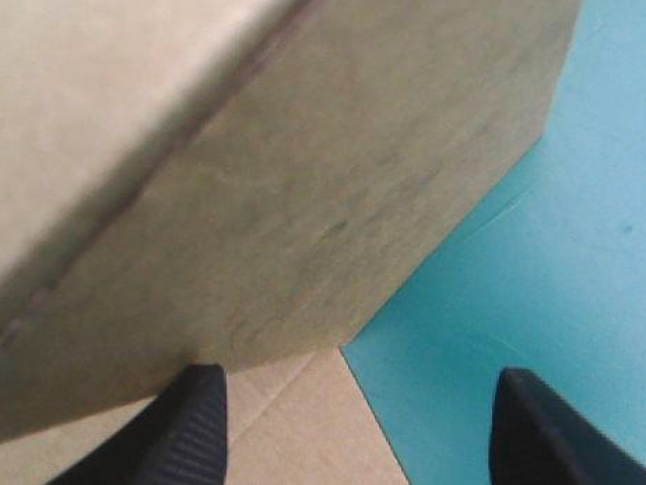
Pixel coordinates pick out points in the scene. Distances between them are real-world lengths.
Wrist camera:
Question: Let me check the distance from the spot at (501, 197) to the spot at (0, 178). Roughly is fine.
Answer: about 18 centimeters

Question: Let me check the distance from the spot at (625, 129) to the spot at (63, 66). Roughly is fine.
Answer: about 19 centimeters

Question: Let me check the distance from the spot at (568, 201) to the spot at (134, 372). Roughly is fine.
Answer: about 16 centimeters

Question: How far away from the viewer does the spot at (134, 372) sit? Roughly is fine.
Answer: about 11 centimeters

